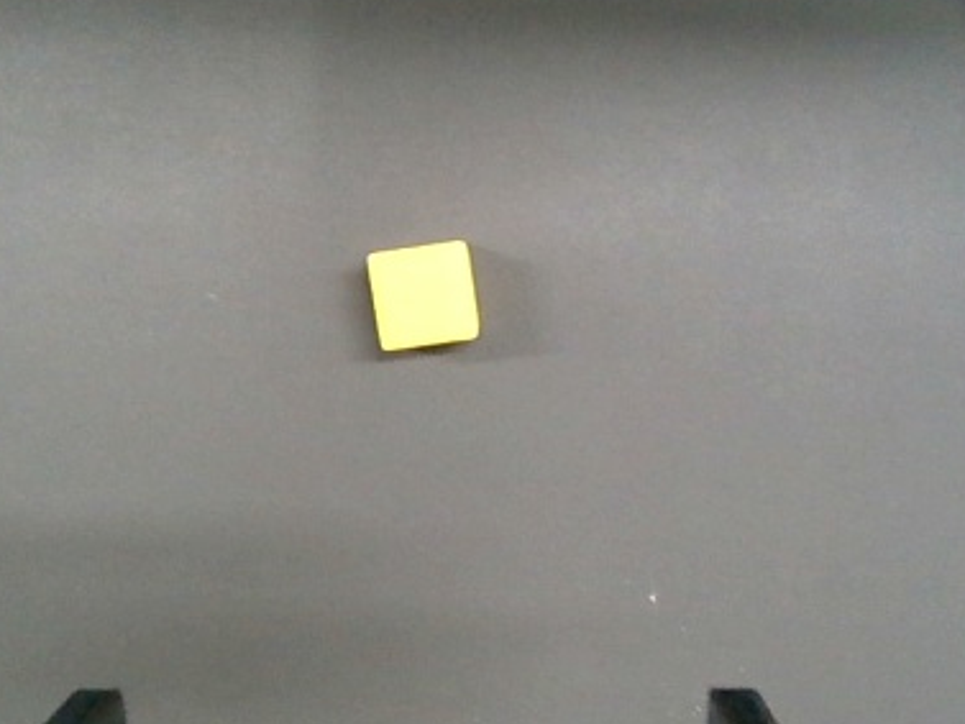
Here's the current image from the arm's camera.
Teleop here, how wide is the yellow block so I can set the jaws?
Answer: 0.052 m
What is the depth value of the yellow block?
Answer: 0.504 m
